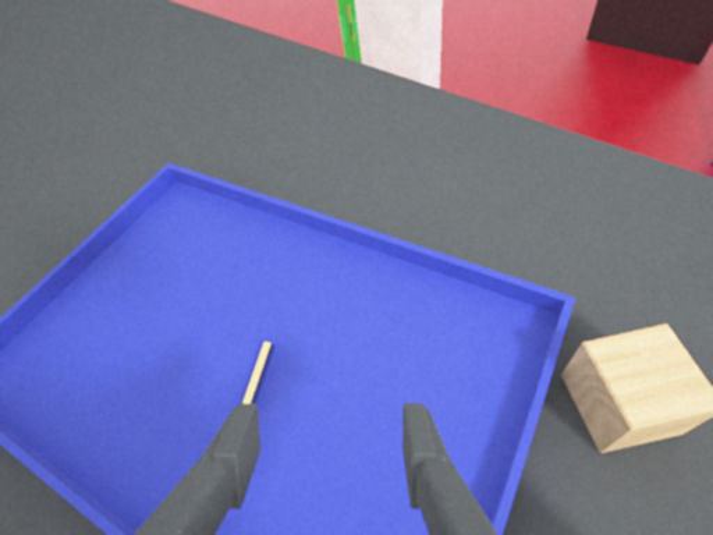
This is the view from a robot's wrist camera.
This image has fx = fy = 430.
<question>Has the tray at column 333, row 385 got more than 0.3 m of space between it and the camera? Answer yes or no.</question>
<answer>no</answer>
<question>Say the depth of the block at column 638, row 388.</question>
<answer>0.168 m</answer>
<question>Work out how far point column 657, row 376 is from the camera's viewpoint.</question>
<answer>0.169 m</answer>
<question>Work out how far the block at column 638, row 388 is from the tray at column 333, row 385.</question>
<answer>0.132 m</answer>
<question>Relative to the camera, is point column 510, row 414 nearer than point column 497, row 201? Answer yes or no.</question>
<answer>yes</answer>
